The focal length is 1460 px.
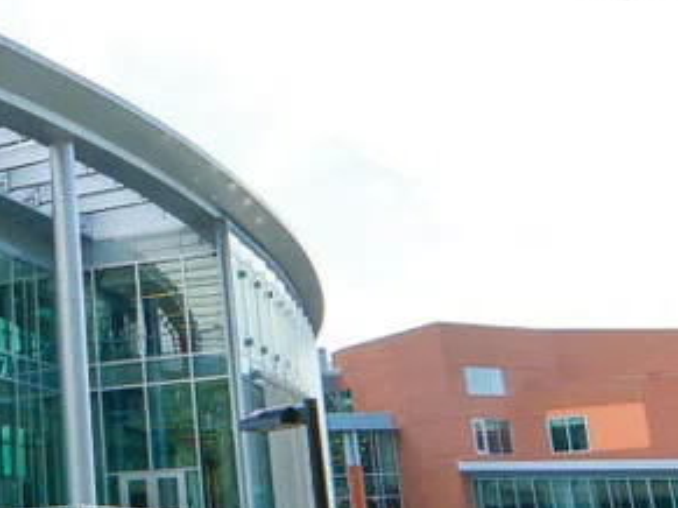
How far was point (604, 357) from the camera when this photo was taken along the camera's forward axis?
72326 millimetres

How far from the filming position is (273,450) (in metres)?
29.9

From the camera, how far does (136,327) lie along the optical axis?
27515 mm

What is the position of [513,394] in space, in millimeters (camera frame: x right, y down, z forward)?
(6795, 5946, 66816)

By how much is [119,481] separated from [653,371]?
50113mm

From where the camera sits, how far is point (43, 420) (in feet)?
84.8

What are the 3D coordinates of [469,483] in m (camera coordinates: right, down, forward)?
(4.19, 8.24, 56.25)

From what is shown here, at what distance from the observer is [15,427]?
24.7 m

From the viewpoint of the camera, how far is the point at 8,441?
79.7ft

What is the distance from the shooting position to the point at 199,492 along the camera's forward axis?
26.5m

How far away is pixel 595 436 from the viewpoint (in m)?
67.3

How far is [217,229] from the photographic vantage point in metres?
28.3

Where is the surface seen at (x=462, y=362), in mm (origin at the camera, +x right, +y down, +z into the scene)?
(4629, 4502, 65197)
